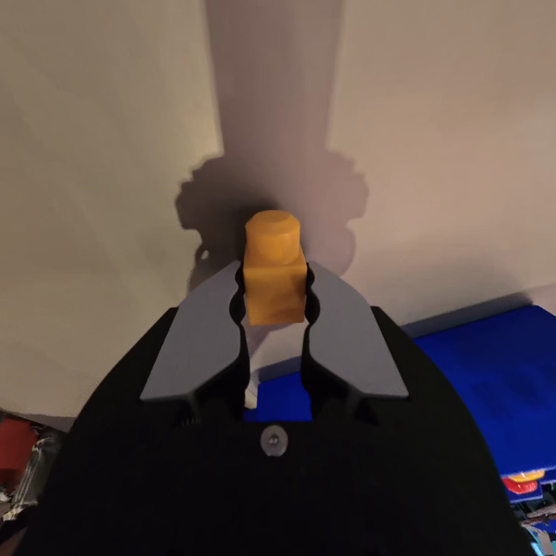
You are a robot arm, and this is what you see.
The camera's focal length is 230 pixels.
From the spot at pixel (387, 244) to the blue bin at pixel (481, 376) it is 12.7 centimeters.
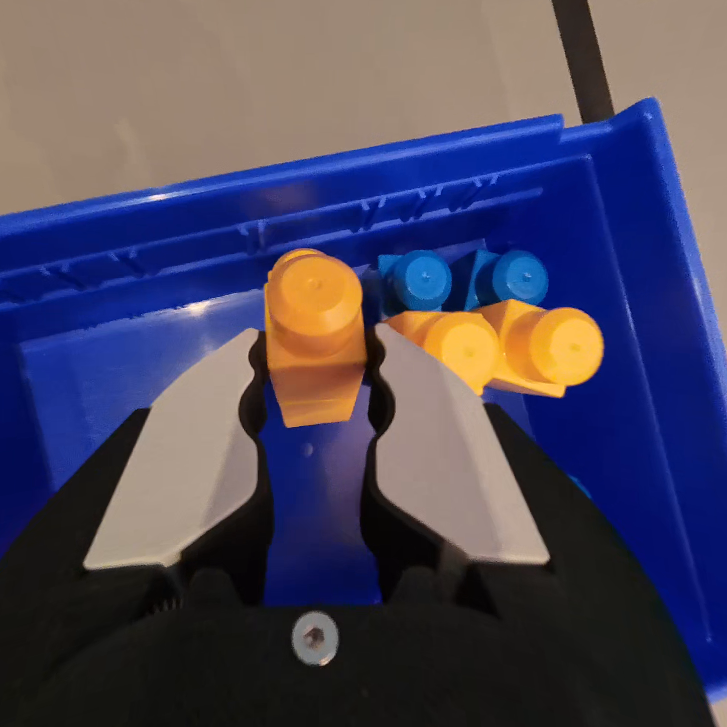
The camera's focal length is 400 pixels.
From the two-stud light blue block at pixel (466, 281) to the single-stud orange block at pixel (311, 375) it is 10.5 centimeters.
